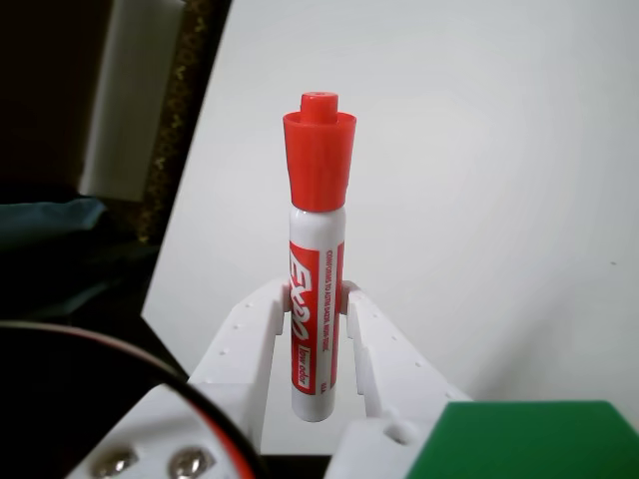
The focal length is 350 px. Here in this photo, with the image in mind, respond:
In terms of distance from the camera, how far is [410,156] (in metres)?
0.26

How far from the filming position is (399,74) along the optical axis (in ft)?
0.88

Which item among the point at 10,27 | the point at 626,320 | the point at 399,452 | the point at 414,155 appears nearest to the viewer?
the point at 399,452

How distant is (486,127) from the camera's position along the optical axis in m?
0.23

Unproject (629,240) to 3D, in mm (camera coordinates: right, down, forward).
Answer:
(169, -1, 187)

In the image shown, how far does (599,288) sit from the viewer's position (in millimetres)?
194

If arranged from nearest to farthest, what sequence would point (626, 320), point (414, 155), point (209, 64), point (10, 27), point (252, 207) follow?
1. point (626, 320)
2. point (414, 155)
3. point (252, 207)
4. point (10, 27)
5. point (209, 64)

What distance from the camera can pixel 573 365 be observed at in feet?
0.66

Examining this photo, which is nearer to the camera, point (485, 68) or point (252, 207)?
point (485, 68)

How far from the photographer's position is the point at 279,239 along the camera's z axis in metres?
0.34

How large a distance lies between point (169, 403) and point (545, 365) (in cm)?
21.9

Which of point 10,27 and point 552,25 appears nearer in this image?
point 552,25

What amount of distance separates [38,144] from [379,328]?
78.5cm

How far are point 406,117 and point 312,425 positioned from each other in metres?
0.28

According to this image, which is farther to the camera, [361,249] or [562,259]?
[361,249]

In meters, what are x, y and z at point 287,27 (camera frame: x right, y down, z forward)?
(-0.030, -0.210, 0.337)

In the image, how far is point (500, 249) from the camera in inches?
8.89

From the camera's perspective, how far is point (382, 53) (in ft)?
0.91

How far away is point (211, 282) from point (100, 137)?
0.50 m

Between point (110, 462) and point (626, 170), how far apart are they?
25.5 cm

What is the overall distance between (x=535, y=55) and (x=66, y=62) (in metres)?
0.74

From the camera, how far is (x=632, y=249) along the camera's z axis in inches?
7.31

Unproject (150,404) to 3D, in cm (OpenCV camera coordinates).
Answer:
(-3.5, 3.4, 7.3)
